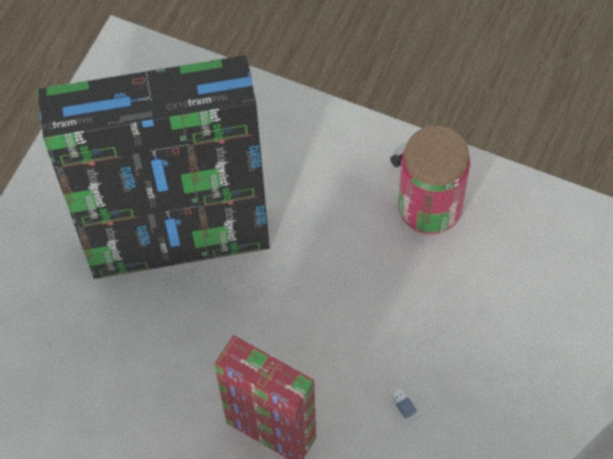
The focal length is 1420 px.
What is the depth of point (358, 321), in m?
1.568
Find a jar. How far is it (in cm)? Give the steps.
Pixel: (433, 180)
Edge pixels: (401, 176), (466, 182)
Apparent span = sqrt((466 - 401)^2 + (182 - 176)^2) = 65 px
True span ≈ 7.1 cm
Depth = focal length * true span / apparent span = 1420 * 7.1 / 65 = 155.1 cm
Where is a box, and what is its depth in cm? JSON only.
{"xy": [266, 399], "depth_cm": 136.2}
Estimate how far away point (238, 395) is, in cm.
140.5
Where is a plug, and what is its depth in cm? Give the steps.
Pixel: (403, 404)
Edge pixels: (395, 391), (411, 415)
Apparent span = sqrt((411 - 395)^2 + (415 - 391)^2) = 29 px
True span ≈ 3.1 cm
Depth = focal length * true span / apparent span = 1420 * 3.1 / 29 = 151.8 cm
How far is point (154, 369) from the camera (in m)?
1.547
